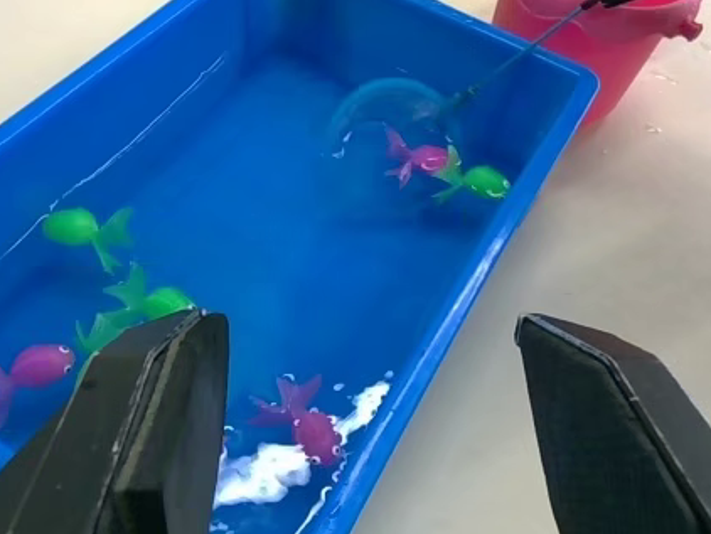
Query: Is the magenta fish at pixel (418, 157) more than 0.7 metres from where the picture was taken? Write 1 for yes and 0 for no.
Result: 0
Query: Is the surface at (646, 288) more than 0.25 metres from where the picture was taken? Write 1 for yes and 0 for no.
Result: 1
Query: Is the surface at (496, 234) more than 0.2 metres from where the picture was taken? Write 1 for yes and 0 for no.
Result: 1
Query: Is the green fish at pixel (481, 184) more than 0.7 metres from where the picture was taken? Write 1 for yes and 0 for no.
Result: 0
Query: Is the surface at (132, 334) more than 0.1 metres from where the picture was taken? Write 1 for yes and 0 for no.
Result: 0
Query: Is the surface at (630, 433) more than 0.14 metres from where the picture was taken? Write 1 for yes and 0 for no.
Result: 0
